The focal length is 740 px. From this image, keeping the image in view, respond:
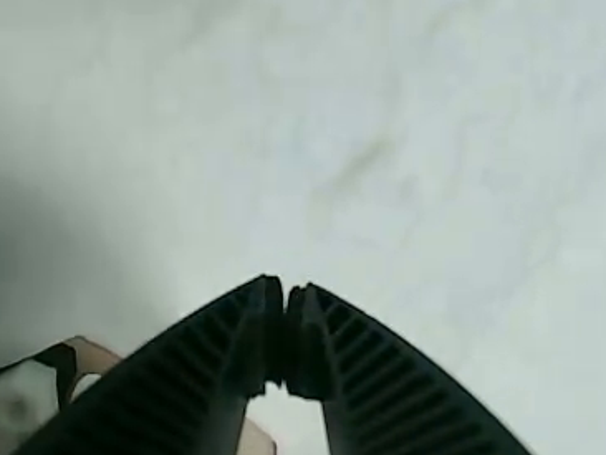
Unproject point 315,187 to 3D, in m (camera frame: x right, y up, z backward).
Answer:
(0.004, 0.012, -0.216)

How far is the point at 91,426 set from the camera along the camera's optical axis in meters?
0.096

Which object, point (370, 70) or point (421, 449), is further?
point (370, 70)

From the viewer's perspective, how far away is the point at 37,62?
201mm

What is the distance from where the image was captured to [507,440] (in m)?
0.093

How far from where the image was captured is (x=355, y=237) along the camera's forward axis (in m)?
0.221

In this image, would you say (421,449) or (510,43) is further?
(510,43)

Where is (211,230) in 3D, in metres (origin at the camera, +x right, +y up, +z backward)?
(-0.027, -0.001, -0.218)

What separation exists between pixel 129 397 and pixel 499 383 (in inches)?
6.46

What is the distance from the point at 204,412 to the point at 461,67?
140mm

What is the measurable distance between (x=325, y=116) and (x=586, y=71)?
7.7cm

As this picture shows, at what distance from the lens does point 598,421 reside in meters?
0.246

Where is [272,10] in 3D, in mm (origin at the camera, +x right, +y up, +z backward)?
(-8, 59, -201)

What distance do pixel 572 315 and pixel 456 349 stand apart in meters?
0.038

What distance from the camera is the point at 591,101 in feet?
0.701

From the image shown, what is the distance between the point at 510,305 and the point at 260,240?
81mm

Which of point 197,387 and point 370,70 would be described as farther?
point 370,70

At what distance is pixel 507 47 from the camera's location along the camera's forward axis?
208mm

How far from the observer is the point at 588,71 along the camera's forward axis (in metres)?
0.211

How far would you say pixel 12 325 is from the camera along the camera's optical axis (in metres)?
0.222
